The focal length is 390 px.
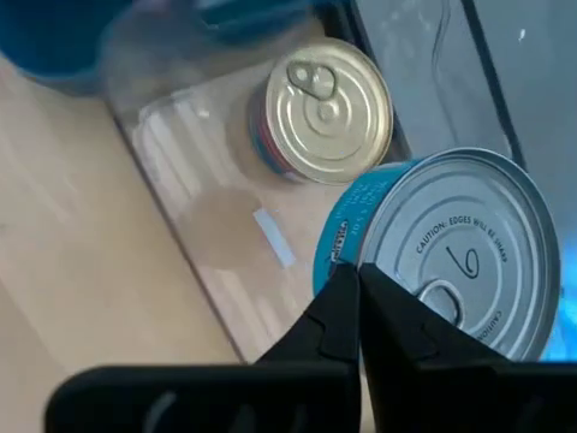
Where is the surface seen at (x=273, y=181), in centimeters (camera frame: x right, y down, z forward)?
(-1.0, -2.4, 26.7)

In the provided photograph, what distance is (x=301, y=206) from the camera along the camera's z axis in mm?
276

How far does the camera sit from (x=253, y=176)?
0.858ft

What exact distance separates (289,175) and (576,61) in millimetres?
2216

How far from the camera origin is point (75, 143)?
0.221m

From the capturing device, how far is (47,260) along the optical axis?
0.218 meters

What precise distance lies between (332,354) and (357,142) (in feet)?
0.644

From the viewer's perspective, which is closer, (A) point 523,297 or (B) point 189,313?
(A) point 523,297

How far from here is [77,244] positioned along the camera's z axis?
8.80 inches

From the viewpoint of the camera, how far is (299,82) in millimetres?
224

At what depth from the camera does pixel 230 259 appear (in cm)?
25.8

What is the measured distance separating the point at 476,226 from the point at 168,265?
0.179 meters

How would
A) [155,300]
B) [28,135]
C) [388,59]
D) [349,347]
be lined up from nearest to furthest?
[349,347], [28,135], [155,300], [388,59]

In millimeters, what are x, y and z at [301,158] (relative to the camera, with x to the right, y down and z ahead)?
(8, -34, 228)

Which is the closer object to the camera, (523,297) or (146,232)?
(523,297)

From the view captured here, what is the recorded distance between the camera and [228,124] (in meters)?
0.254

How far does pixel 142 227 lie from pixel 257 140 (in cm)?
8.6

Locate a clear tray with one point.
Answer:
[179, 134]
